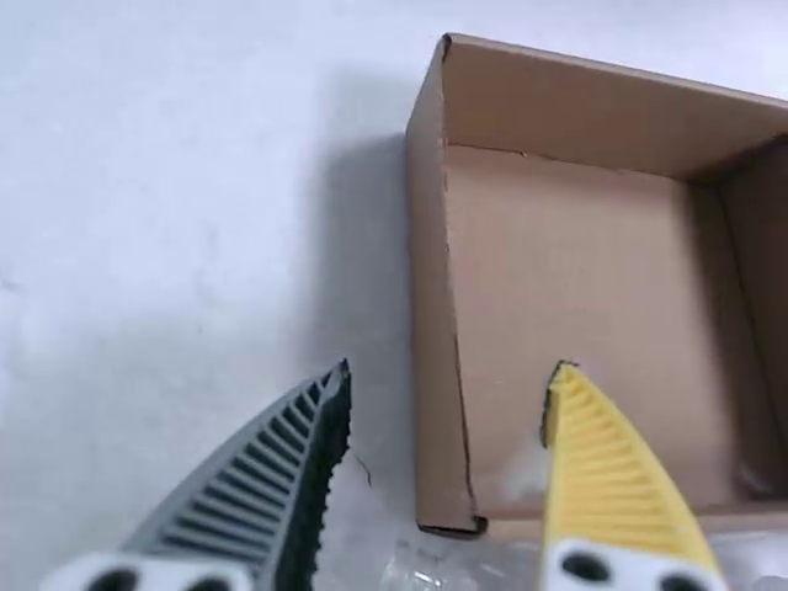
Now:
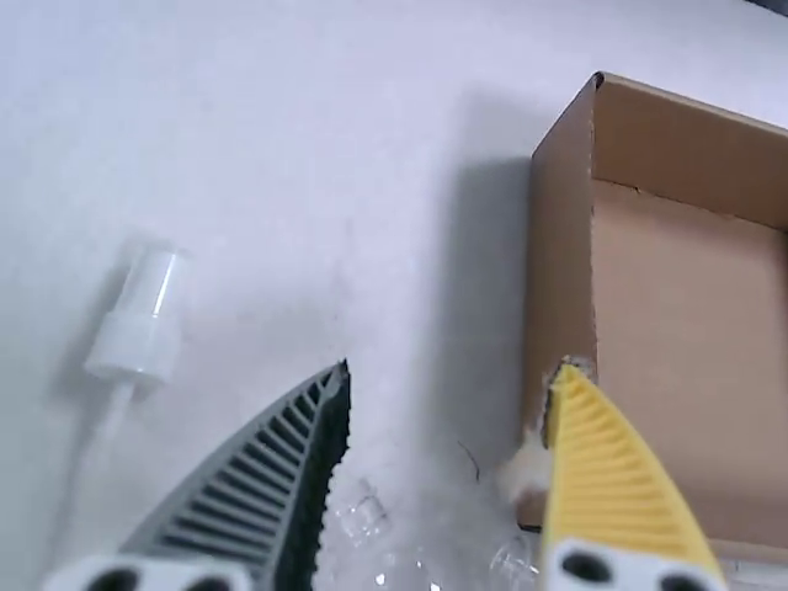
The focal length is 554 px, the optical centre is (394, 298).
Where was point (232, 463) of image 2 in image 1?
on the gripper
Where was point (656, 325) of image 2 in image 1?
[556, 295]
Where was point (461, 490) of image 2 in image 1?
[353, 502]
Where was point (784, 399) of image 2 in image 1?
[695, 354]
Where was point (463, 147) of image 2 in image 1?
[333, 131]
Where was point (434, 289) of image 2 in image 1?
[309, 289]
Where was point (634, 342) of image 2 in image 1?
[534, 316]
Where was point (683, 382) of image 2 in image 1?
[588, 350]
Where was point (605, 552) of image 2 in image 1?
on the gripper
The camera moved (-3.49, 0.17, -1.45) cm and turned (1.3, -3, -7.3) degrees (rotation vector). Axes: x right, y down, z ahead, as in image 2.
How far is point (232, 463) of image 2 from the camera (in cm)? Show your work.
Same point in image 1: it moves with the camera, so can't triangulate
Depth by eye ≈ 9.6 cm
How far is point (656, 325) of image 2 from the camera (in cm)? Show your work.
Same point in image 1: (556, 295)
Lens distortion: small
Without the rotation = (556, 295) rotated by (-1.3, 3, 7.3) degrees = (586, 330)
Disparity in x = 586 - 656 = -70 px
Pixels from centre = 586 - 394 = 192 px
Depth = (focal length · move right - pixels from centre · move ahead) / disparity = (554 · (-3.49) - 192 · (-1.45)) / (-70) = (-1933.46 - (-278.4)) / (-70) = -1655.06 / (-70) = 23.6 cm
